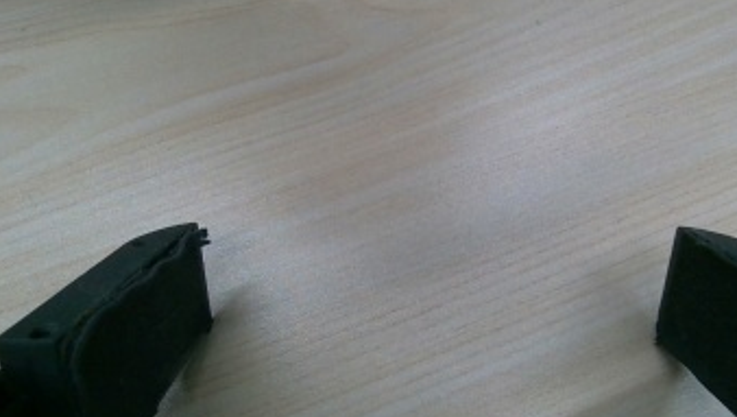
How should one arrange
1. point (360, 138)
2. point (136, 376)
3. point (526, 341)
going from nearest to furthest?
point (136, 376), point (526, 341), point (360, 138)

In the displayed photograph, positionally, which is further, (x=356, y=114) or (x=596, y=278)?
(x=356, y=114)

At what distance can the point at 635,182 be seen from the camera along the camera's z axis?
0.368 feet

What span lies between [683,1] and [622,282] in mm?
96

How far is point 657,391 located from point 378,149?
81 millimetres

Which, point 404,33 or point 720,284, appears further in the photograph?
point 404,33

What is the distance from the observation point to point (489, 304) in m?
0.10

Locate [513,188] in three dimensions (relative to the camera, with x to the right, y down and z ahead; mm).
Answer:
(35, -5, 113)

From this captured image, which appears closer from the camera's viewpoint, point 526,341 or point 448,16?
point 526,341

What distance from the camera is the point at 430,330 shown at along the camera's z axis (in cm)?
9.9

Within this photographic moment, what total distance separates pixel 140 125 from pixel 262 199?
0.134ft

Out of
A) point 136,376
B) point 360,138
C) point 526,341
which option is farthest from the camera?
point 360,138

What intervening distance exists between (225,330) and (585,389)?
0.07 metres

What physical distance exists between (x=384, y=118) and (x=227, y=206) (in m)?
0.04

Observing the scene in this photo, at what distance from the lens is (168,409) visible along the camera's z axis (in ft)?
0.31

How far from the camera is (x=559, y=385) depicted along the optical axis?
93 mm

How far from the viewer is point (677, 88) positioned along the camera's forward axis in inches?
4.89

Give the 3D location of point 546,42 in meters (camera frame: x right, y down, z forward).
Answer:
(0.051, -0.047, 0.133)

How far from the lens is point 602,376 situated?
0.305ft

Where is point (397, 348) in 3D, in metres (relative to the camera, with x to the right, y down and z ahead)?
(0.006, 0.029, 0.098)

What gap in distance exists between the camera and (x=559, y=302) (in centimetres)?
10.0

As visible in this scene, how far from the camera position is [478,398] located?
92 mm

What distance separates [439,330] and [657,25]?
0.11 metres
